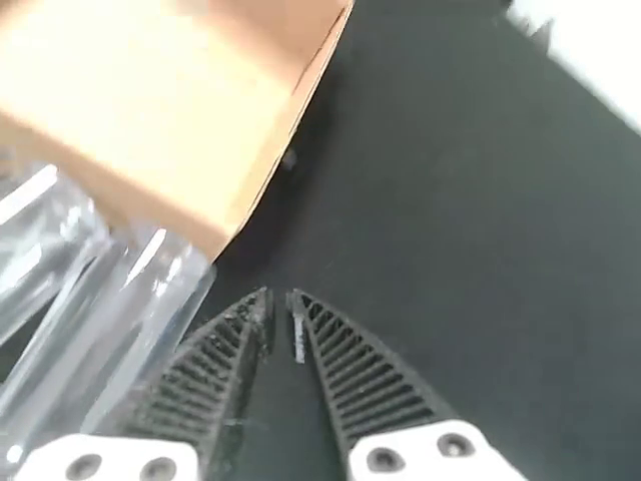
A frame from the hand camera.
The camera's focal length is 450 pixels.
nearest pick (the cardboard box at 150,110, point 617,144): The cardboard box at 150,110.
Euclidean distance the cardboard box at 150,110 to point 569,347: 27.8 cm.
camera depth of point 564,393: 27.1 cm.
